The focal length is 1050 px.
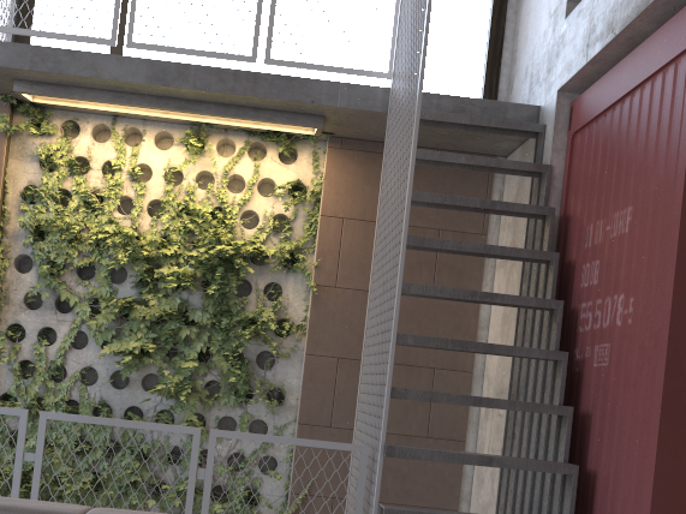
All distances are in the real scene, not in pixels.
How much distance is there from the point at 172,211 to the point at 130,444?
1.72 m

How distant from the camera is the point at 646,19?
5397 mm

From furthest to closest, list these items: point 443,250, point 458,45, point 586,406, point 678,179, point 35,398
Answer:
point 458,45
point 35,398
point 443,250
point 586,406
point 678,179

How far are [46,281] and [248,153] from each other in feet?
5.83

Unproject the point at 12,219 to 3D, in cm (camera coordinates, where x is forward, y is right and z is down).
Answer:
(763, -241, -27)

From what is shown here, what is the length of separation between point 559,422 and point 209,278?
117 inches

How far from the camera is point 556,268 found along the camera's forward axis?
6163 millimetres

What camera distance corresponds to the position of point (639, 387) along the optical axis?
4923 millimetres

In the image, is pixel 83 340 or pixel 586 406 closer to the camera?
pixel 586 406

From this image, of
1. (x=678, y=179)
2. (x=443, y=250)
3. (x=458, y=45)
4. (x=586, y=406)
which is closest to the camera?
(x=678, y=179)

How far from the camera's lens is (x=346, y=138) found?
305 inches

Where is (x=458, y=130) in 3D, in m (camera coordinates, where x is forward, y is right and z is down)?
(7.21, 0.77, -0.84)

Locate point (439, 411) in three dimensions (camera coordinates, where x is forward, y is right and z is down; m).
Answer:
(7.57, 0.69, 1.12)

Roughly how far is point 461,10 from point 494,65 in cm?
48

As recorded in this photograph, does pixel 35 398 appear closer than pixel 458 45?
Yes

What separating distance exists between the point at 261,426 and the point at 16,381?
5.99ft

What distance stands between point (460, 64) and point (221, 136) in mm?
1863

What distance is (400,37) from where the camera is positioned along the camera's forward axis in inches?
264

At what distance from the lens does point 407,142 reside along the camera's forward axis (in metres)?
5.72

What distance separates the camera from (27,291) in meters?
7.59

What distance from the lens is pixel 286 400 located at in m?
7.66

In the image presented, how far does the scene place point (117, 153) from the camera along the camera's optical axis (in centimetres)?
776

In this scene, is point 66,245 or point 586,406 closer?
point 586,406
